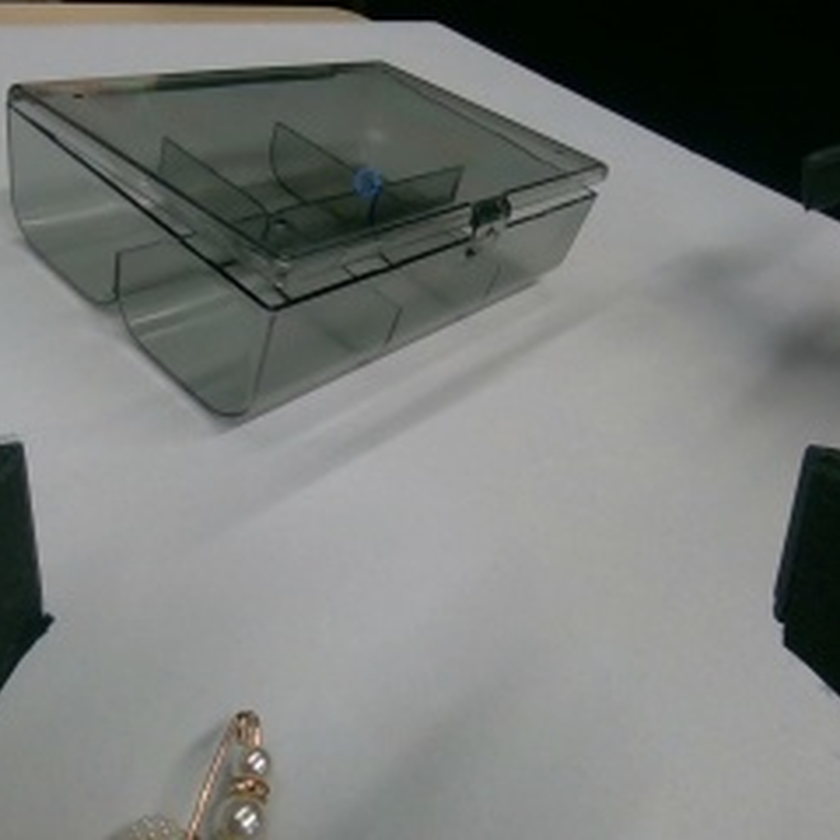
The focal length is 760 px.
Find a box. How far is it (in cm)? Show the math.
Pixel: (295, 211)
Edge pixels: (40, 254), (581, 221)
Size in the image = sqrt((581 - 40)^2 + (254 - 221)^2) = 542 px
Actual size: about 20.1 cm
Depth = focal length * actual size / size in the image = 760 * 20.1 / 542 = 28.2 cm
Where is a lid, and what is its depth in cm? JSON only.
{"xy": [327, 162], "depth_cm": 32.7}
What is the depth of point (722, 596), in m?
0.214
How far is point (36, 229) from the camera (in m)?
0.246
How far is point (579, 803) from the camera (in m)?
0.157
